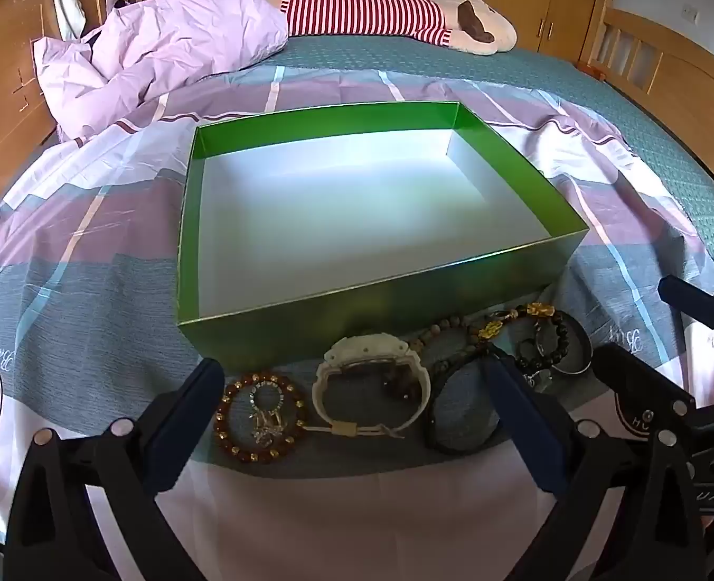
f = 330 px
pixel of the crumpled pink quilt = <165, 54>
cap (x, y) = Not visible.
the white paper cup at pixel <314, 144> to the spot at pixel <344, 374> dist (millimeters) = No white paper cup visible.
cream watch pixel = <373, 392>
